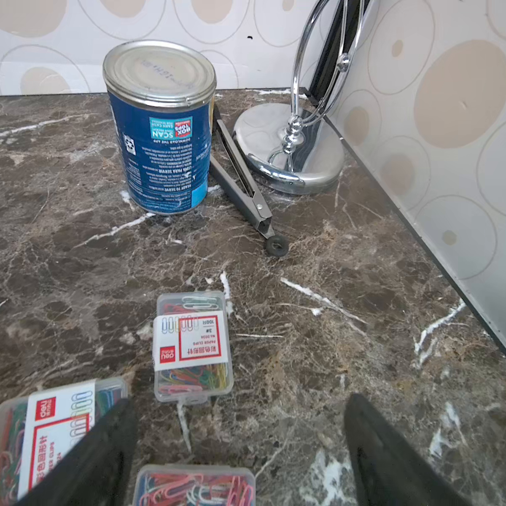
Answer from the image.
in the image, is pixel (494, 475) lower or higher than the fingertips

Pixel (494, 475) is lower in the image.

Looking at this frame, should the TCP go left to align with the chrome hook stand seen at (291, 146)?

No

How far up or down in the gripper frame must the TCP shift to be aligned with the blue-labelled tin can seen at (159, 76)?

Looks like 4.0 in up.

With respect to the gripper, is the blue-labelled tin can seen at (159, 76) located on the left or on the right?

I'd say left.

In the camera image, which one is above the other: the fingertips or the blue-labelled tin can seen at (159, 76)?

In the camera image, the blue-labelled tin can seen at (159, 76) is above the fingertips.

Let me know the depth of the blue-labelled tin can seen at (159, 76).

8.4 in or so.

